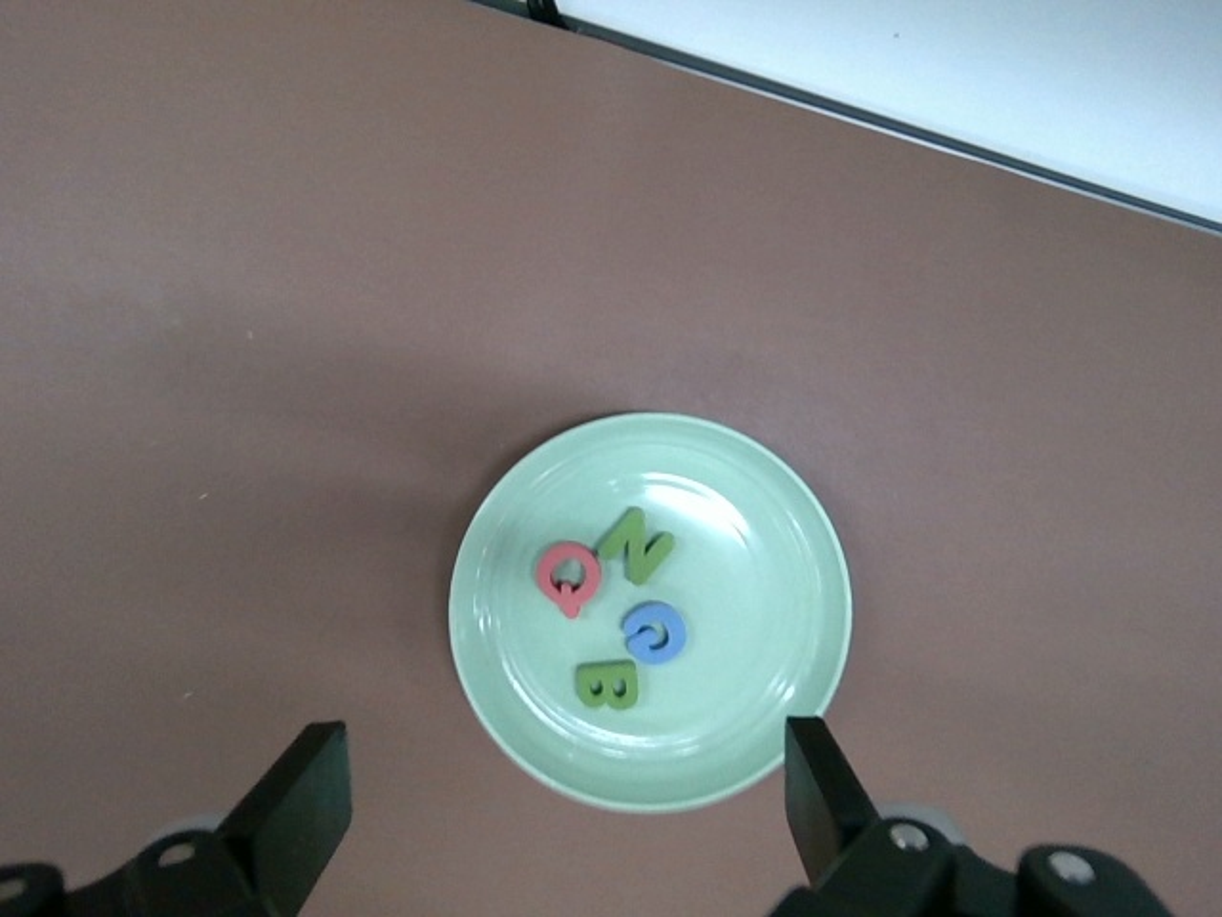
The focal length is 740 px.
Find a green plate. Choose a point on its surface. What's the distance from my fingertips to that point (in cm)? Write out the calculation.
Where the fingertips would meet: at (566, 730), depth ~ 16.4 cm
Green plate: at (753, 577), depth ~ 38.1 cm
Ahead = object depth - fingertip depth = 38.1 - 16.4 = 21.7 cm
Right of the fingertips ~ 8.2 cm
Down from the fingertips ~ 0.0 cm
Total distance = sqrt(ahead**2 + right**2 + down**2) = sqrt(21.7**2 + 8.2**2 + 0.0**2) = 23.2 cm
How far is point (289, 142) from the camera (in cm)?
37.3
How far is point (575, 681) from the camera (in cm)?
37.9
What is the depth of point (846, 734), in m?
0.392
